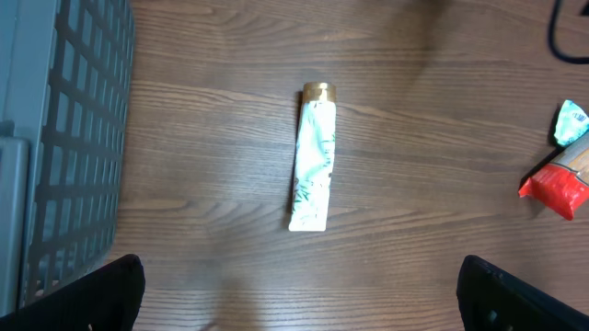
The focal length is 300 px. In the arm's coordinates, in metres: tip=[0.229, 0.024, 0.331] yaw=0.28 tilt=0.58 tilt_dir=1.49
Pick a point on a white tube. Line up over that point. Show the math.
White tube: at (316, 139)
Going straight down, the gripper lands at: (240, 209)
Gap right in the image ≈ 0.099 m
Gap up in the image ≈ 0.099 m
Image right, in the arm's axes = (cos(yaw), sin(yaw)) = (cos(0.28), sin(0.28)) = (0.961, 0.276)
Image up, in the arm's axes = (-sin(yaw), cos(yaw)) = (-0.276, 0.961)
Move = gap right × image right + gap up × image up = 0.099 × (0.961, 0.276) + 0.099 × (-0.276, 0.961) = (0.068, 0.122) m
Goal = tip + move = (0.229, 0.024) + (0.068, 0.122) = (0.297, 0.146) m
Length of the move = √(0.068² + 0.122²) = 0.140 m
Lined up already (within 0.02 m)? 0.140 ≥ 0.02, so no
